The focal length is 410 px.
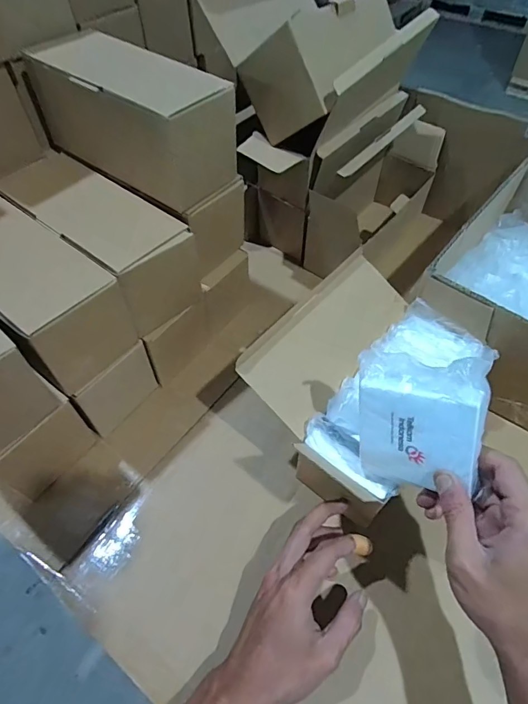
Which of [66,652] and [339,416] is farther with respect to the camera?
[66,652]

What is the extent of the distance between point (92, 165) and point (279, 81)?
0.764 feet

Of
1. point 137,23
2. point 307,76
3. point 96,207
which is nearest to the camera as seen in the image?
point 307,76

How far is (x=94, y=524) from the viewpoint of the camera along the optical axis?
433 mm

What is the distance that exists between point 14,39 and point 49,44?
0.038 m

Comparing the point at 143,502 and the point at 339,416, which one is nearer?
the point at 339,416

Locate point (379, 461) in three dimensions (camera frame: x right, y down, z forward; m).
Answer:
(0.095, 0.090, 0.342)

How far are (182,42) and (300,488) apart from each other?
671 mm

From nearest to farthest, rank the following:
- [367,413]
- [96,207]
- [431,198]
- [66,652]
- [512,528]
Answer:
[512,528], [367,413], [96,207], [431,198], [66,652]

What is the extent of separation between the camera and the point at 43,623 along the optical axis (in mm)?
1012

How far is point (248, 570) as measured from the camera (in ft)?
1.343

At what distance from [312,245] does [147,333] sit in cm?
29.0

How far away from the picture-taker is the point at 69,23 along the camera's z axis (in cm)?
47.3

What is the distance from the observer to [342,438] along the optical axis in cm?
38.3

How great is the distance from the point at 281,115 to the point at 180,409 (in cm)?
37.3

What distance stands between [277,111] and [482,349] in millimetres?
358

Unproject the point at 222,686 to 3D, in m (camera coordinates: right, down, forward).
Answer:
(-0.032, 0.257, 0.317)

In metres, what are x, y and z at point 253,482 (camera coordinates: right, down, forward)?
(-0.012, 0.145, 0.461)

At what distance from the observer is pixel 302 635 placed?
0.320 m

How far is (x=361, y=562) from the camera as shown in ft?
1.347

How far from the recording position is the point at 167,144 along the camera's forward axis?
377 mm

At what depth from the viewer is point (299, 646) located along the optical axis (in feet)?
1.042
